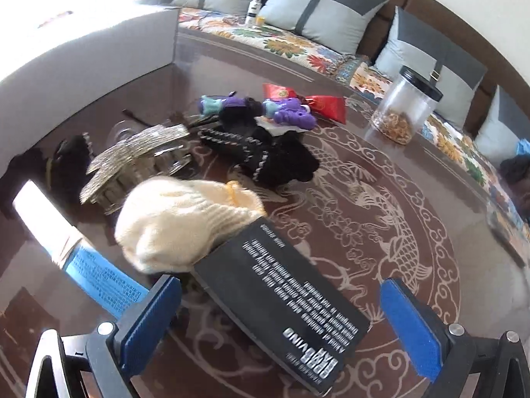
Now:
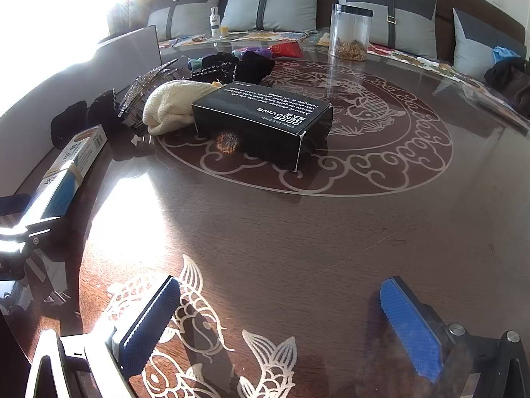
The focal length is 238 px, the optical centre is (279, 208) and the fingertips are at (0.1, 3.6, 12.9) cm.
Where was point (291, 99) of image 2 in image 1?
[330, 308]
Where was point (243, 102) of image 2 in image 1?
[268, 304]
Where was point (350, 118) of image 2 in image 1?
[378, 286]
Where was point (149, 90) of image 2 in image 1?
[131, 175]
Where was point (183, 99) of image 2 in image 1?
[179, 243]
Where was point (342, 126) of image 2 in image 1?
[366, 305]
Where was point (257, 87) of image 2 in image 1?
[292, 252]
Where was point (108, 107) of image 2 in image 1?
[78, 164]
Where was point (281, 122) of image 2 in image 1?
[308, 370]
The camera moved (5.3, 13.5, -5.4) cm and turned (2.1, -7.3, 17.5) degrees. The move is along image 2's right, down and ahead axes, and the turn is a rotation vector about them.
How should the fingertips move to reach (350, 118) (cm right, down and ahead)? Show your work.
In image 1: (378, 286)
Lens distortion: too large to triangulate
Depth by eye ≈ 22.6 cm
Right of the camera ≈ 7.4 cm
Down from the camera ≈ -9.4 cm
Offset = (right, down, depth) - fingertips = (7.4, -9.4, 22.6) - (0.1, 3.6, 12.9) = (7.3, -13.0, 9.7) cm
Between the fingers? no
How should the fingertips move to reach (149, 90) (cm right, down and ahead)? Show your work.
In image 1: (131, 175)
Lens distortion: too large to triangulate
Depth by eye ≈ 20.1 cm
Right of the camera ≈ -13.6 cm
Down from the camera ≈ -12.4 cm
Offset = (right, down, depth) - fingertips = (-13.6, -12.4, 20.1) - (0.1, 3.6, 12.9) = (-13.7, -16.0, 7.2) cm
Between the fingers? no
